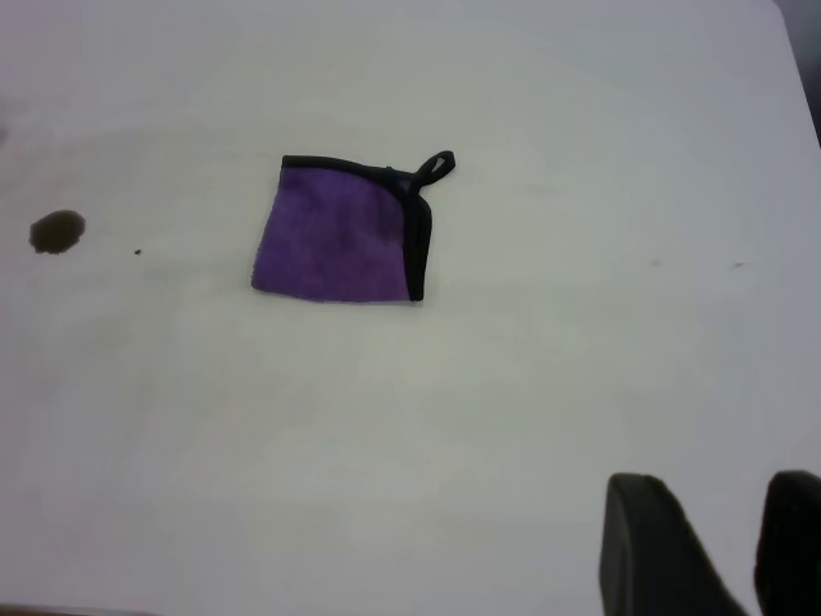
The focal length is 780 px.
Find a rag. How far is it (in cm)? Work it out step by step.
Position in the image: (341, 238)
Edge pixels: (266, 227), (431, 227)
Apparent size = 431 − 266 = 165 px
Actual size ≈ 11.8 cm
Distance from the camera = focal length × actual size ÷ apparent size = 780 × 11.8 ÷ 165 = 55.8 cm
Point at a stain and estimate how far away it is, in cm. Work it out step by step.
Position in the image: (57, 232)
Edge pixels: (30, 231), (84, 231)
Apparent size = 84 − 30 = 54 px
Actual size ≈ 3.9 cm
Distance from the camera = focal length × actual size ÷ apparent size = 780 × 3.9 ÷ 54 = 56.3 cm
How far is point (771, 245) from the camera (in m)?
0.567
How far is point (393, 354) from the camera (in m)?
0.518
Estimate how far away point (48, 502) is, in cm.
46.6
